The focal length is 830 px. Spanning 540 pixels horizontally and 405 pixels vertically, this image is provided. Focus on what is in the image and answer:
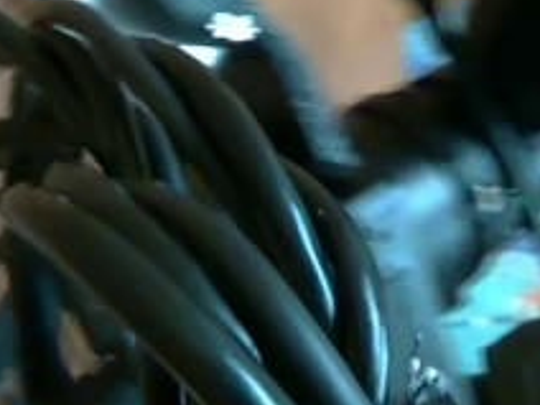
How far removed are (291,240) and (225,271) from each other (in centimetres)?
1.3

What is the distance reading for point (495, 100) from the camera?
0.699 ft

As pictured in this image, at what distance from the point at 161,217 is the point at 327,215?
0.070 ft

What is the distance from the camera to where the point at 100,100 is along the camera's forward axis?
10.8 centimetres

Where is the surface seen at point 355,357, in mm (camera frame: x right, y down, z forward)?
(9, 16, 88)

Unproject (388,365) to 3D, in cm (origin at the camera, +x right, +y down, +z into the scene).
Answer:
(1.3, 1.7, 8.8)

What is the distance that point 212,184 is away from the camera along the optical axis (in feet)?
0.324

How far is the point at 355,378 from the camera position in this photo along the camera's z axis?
80 mm

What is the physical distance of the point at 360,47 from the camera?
0.787 metres

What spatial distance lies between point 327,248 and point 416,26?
90.1cm

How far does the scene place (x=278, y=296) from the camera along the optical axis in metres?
0.080

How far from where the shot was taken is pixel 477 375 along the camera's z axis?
0.472 m

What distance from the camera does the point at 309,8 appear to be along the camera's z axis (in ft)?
2.375

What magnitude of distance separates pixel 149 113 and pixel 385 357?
4.1 centimetres

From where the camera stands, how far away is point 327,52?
0.720 m

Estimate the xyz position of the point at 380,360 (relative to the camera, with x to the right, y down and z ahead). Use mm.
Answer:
(12, 16, 88)

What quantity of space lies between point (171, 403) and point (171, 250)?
21 millimetres

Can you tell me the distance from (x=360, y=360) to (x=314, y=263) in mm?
12
